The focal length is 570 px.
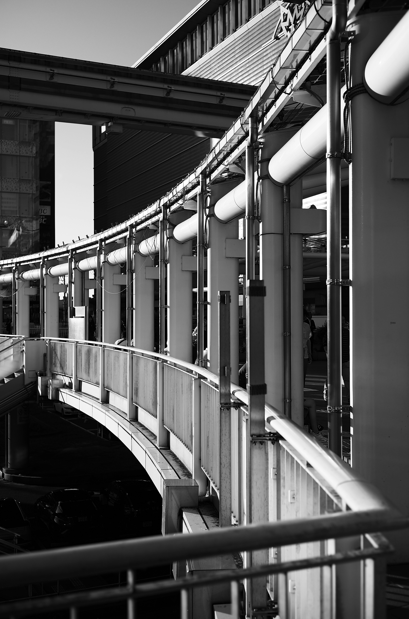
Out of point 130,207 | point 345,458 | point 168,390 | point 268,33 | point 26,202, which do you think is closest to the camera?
point 345,458

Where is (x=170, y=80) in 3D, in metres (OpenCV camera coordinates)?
(-0.78, -5.21, 13.10)

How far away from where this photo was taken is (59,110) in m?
12.3

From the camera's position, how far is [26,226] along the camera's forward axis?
48.5 m

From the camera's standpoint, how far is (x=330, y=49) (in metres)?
4.27

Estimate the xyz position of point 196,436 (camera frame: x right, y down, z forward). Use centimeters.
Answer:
(-8, 123, 557)

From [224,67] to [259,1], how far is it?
2.67 m

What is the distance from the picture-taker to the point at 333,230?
14.3 feet

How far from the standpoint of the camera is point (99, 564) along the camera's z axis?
1617mm

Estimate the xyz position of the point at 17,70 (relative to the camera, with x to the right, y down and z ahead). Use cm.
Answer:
(-374, -477, 1149)

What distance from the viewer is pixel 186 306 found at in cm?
1224

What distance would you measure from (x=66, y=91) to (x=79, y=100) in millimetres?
336

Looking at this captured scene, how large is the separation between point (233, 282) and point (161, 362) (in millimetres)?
2593

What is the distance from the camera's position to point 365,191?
4114mm

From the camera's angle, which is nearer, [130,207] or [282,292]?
[282,292]

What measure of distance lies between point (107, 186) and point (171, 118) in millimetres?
33368

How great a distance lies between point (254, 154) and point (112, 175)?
39.5 m

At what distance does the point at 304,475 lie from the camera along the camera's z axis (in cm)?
263

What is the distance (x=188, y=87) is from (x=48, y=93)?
326cm

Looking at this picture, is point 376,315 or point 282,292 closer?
point 376,315

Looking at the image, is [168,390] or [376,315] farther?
[168,390]

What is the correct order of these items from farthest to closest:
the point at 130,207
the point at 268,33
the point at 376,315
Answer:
the point at 130,207, the point at 268,33, the point at 376,315

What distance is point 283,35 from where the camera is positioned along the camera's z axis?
608 centimetres
